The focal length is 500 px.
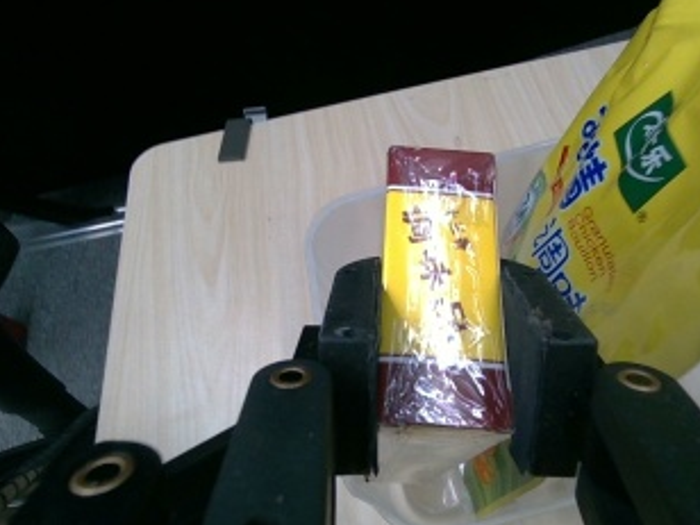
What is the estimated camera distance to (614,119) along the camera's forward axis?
14.7 centimetres

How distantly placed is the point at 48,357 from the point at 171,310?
941 millimetres

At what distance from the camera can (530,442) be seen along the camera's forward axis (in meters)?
0.073

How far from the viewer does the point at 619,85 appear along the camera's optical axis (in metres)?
0.156

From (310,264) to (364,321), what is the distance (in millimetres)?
147

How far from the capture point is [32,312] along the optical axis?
45.66 inches

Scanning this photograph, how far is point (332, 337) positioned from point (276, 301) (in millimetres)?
249

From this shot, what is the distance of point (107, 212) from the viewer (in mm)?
1239

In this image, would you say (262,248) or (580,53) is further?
(580,53)

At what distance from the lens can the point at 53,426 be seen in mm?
524

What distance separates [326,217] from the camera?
227 mm

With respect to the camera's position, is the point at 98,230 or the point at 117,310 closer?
the point at 117,310

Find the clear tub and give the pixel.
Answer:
(344, 232)

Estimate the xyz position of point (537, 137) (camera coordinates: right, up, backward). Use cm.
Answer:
(13.6, 9.1, -34.8)

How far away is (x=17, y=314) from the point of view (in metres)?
1.166

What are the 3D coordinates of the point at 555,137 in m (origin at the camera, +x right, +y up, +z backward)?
(0.148, 0.090, -0.345)

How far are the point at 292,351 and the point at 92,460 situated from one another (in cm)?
24.0

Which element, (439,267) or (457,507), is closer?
(439,267)
